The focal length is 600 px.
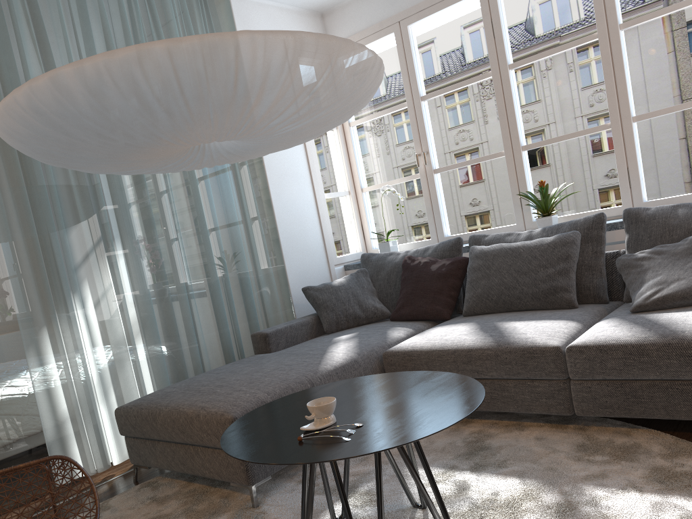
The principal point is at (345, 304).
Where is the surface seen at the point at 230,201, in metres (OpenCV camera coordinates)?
(-0.76, -0.67, 3.92)

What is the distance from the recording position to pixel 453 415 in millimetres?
1662

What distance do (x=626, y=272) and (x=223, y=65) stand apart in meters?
2.15

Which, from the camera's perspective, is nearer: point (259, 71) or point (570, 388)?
point (259, 71)

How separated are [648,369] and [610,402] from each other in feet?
0.68

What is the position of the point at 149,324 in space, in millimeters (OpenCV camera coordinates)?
(-1121, 112, 3411)

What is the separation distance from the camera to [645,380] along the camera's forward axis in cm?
232

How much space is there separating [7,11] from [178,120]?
1.79m

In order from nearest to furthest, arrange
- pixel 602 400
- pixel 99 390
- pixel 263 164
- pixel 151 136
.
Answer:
pixel 151 136 < pixel 602 400 < pixel 99 390 < pixel 263 164

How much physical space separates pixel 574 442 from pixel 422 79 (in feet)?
128

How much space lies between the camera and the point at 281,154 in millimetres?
4303

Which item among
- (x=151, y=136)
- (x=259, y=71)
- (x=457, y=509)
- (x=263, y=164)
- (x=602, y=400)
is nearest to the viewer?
(x=259, y=71)

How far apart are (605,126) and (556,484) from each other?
241cm

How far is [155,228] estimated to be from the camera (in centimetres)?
349

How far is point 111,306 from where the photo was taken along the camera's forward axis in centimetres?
325

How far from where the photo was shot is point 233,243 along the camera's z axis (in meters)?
3.91

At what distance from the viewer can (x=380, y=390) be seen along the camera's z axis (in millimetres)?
2069

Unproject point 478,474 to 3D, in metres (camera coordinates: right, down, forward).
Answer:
(0.52, 0.66, 2.33)

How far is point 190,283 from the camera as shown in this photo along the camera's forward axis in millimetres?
3636

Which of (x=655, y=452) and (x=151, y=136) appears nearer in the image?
(x=151, y=136)

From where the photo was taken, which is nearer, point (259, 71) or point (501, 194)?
point (259, 71)

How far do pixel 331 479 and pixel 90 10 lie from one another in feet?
9.24

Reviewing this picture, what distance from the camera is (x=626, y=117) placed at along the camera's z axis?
11.6ft
